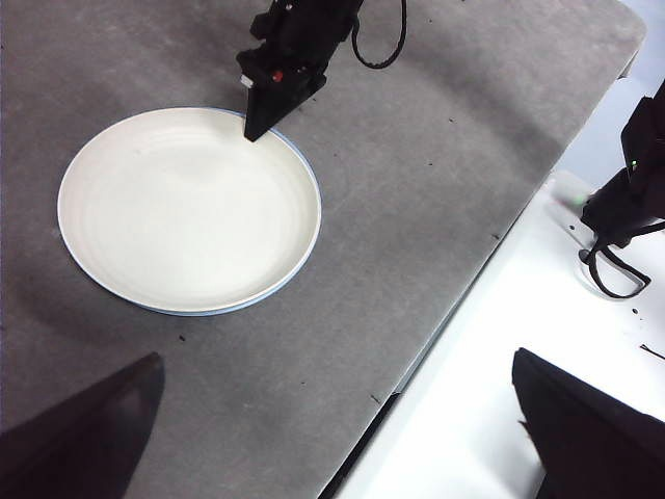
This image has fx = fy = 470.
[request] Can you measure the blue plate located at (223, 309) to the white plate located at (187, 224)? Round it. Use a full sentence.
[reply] From the blue plate located at (223, 309) to the white plate located at (187, 224) it is 9 centimeters.
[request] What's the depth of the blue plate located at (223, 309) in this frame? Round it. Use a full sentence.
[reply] In camera coordinates, the blue plate located at (223, 309) has a depth of 37 centimeters.
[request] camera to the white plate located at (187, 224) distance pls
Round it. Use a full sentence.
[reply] The white plate located at (187, 224) has a depth from the camera of 41 centimeters.
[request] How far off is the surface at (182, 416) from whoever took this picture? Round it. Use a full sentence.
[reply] The depth of the surface at (182, 416) is 34 centimeters.
